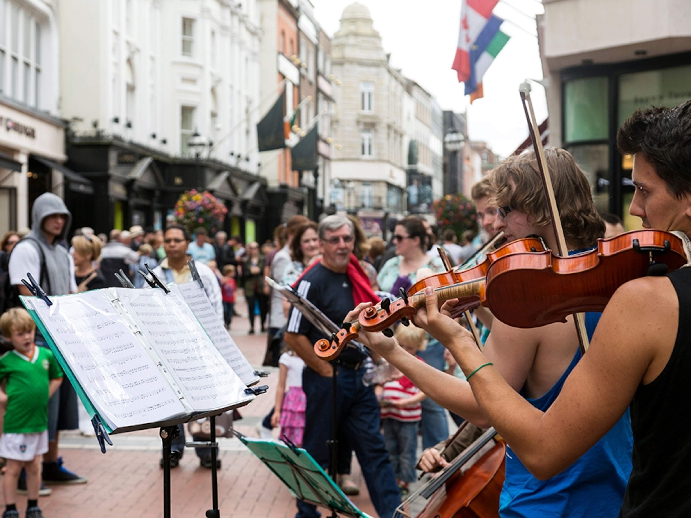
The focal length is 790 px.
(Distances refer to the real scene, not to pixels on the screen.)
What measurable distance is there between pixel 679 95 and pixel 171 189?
65.9 ft

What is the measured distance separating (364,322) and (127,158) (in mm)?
22604

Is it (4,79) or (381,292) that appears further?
(4,79)

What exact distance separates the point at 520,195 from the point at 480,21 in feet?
29.9

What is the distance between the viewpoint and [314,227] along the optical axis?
24.6ft

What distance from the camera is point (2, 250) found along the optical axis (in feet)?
31.4

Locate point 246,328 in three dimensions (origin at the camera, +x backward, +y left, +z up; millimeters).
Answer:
(-17547, 2190, -1543)

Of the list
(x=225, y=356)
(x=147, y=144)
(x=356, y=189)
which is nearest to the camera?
(x=225, y=356)

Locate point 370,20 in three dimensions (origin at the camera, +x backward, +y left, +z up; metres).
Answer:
(-68.25, -2.14, 20.48)

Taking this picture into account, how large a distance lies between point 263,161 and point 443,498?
37.6 meters

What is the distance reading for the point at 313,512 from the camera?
15.9ft

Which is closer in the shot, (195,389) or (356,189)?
(195,389)

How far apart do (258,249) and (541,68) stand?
6.95m

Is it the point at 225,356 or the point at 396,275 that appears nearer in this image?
the point at 225,356

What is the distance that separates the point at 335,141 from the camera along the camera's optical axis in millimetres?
62688

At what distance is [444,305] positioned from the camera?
227cm

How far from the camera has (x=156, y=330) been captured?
2539mm

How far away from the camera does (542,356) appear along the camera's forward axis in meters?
2.27

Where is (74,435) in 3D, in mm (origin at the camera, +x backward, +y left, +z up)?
(-7871, 2690, -1747)

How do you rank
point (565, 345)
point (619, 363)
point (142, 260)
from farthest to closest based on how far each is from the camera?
point (142, 260) → point (565, 345) → point (619, 363)

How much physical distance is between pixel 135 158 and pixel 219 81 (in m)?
8.83

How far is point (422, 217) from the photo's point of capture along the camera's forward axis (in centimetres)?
750

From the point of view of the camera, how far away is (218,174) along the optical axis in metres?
31.4
